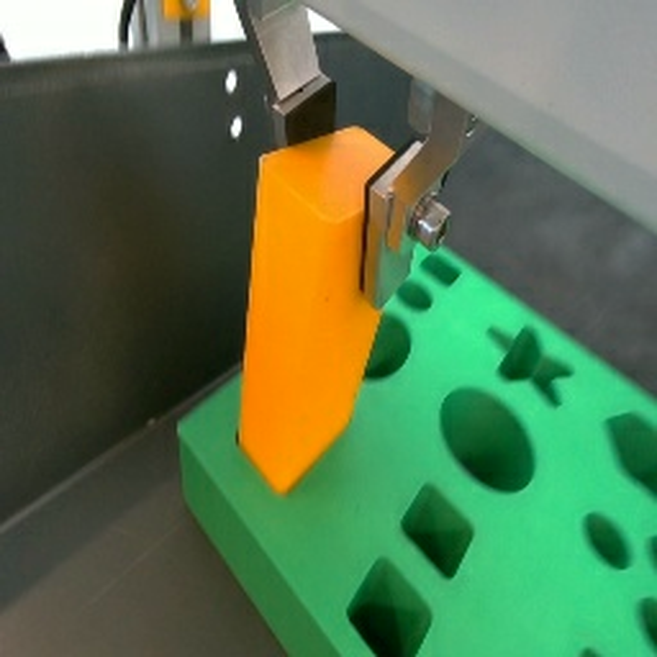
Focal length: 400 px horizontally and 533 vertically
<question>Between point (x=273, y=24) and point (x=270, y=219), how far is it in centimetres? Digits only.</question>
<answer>4.1</answer>
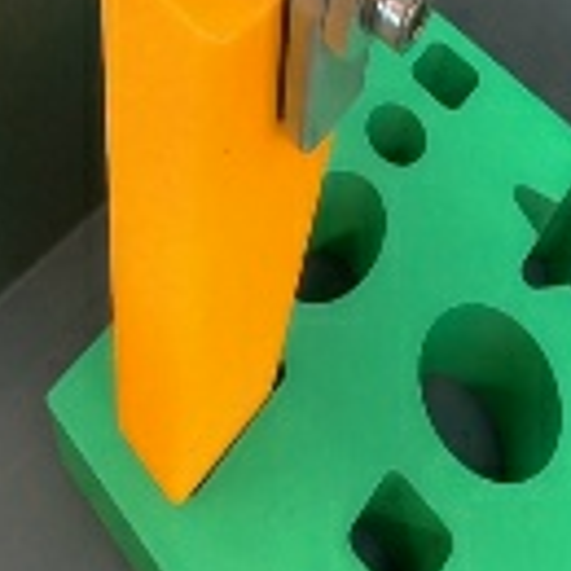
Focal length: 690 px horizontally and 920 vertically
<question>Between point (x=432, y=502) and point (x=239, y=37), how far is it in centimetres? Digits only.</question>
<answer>17.0</answer>
